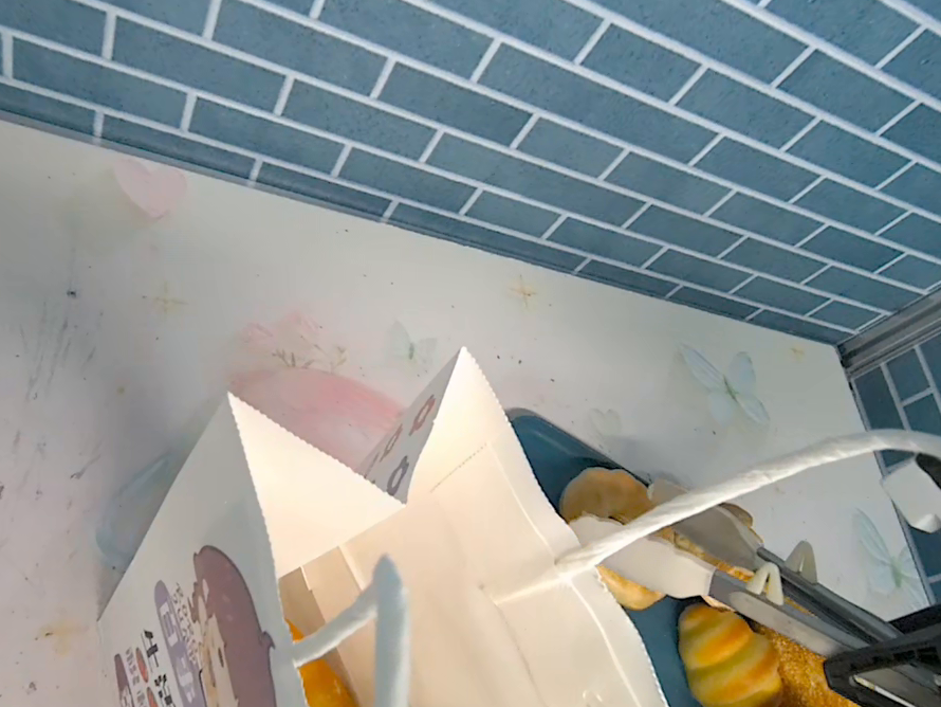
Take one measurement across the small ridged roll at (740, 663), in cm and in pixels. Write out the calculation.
Physical size ≈ 6.2 cm
Edges: (687, 676), (774, 656)
Size in pixels = √((774 − 687)² + (676 − 656)²) = 89 px
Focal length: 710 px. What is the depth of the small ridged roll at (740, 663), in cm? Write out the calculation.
Depth = focal length × physical size ÷ size in pixels = 710 × 6.2 ÷ 89 = 49.5 cm
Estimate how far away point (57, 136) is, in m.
0.524
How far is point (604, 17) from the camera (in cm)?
49.2
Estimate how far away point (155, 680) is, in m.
0.237
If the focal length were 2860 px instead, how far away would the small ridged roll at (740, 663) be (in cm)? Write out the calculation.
Depth = focal length × physical size ÷ size in pixels = 2860 × 6.2 ÷ 89 = 199.2 cm
